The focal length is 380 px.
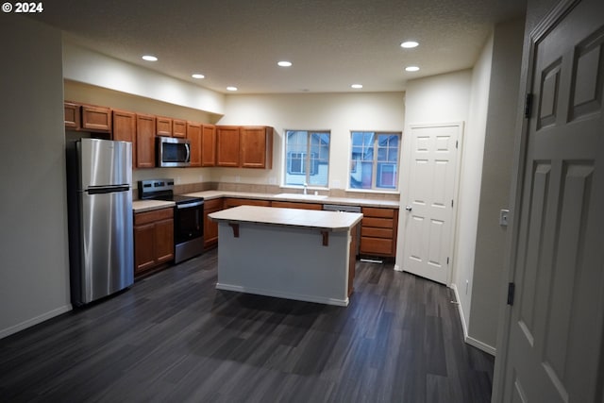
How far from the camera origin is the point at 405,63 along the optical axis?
13.8ft

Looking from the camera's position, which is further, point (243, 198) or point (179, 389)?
point (243, 198)

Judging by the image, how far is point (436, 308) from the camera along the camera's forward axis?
13.1 feet

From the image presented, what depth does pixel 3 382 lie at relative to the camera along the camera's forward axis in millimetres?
2482

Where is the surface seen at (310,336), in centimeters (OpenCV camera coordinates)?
(8, 116, 326)

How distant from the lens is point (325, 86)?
5.73 meters

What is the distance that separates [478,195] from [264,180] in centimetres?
428

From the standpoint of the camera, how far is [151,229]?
470cm

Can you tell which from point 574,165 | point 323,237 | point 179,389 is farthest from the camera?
point 323,237

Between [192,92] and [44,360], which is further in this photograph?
[192,92]

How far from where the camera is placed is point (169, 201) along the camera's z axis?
5195 millimetres

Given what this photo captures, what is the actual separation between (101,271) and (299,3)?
3125 millimetres

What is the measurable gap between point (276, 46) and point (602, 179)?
3.35 metres

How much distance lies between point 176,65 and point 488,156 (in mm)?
3685

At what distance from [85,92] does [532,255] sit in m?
4.78

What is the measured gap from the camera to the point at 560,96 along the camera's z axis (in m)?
1.14

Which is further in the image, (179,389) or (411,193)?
(411,193)

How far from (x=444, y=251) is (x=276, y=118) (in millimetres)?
3642

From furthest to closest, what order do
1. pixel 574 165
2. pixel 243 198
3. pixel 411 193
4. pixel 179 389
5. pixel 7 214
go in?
pixel 243 198
pixel 411 193
pixel 7 214
pixel 179 389
pixel 574 165

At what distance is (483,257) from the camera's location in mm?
3115

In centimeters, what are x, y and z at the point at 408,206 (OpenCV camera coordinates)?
(144, 6, 516)

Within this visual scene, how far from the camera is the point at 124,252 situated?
161 inches

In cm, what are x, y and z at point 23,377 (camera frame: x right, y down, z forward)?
(-187, 118, 255)
